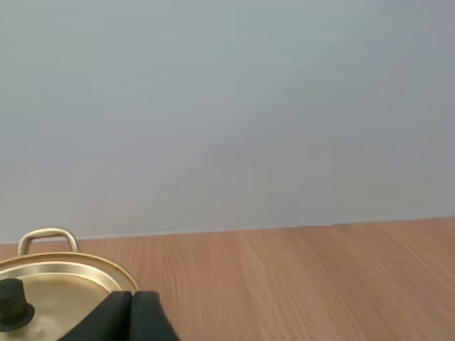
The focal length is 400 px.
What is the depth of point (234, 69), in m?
0.42
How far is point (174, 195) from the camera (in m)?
0.49
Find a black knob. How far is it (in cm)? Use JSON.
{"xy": [13, 313], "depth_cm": 24.2}
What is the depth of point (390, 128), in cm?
45.2
